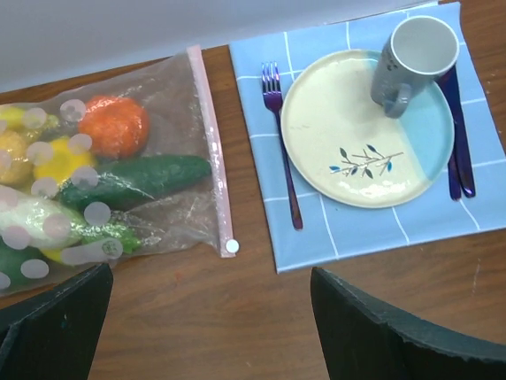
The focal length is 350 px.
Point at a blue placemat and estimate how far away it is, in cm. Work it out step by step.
Pixel: (340, 230)
Edges: (254, 157), (488, 110)
Size in pixels = sqrt((488 - 254)^2 + (157 - 110)^2) = 239 px
True size ≈ 30.2 cm
Distance from the camera = focal length * true size / size in pixels = 350 * 30.2 / 239 = 44.2 cm
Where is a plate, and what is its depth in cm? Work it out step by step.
Pixel: (367, 159)
Edges: (290, 89), (439, 172)
Size in pixels = sqrt((439 - 290)^2 + (172 - 89)^2) = 171 px
True size ≈ 20.6 cm
Distance from the camera = focal length * true size / size in pixels = 350 * 20.6 / 171 = 42.2 cm
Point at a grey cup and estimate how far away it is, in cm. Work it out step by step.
Pixel: (420, 50)
Edges: (388, 40), (430, 83)
Size in pixels = sqrt((430 - 388)^2 + (83 - 40)^2) = 60 px
True size ≈ 6.2 cm
Distance from the camera = focal length * true size / size in pixels = 350 * 6.2 / 60 = 36.2 cm
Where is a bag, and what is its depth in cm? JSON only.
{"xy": [103, 172], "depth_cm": 35.3}
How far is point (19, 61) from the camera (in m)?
0.422
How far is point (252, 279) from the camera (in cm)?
40.4
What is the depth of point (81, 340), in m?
0.118
